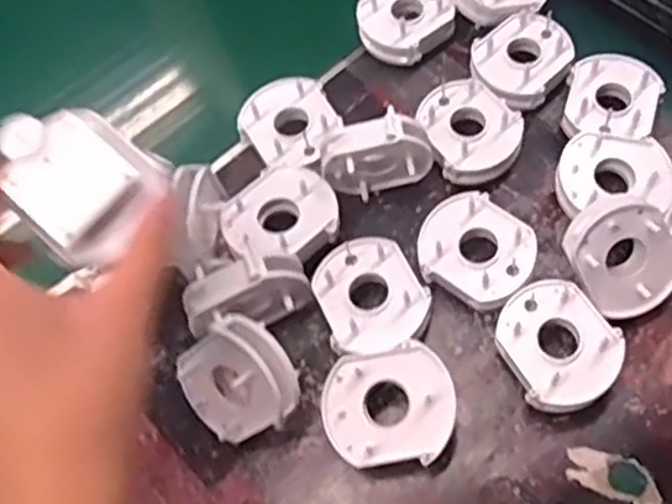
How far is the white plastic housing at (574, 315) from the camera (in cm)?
43.2
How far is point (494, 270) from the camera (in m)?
0.44
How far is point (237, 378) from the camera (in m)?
0.40
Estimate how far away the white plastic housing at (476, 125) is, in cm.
50.5
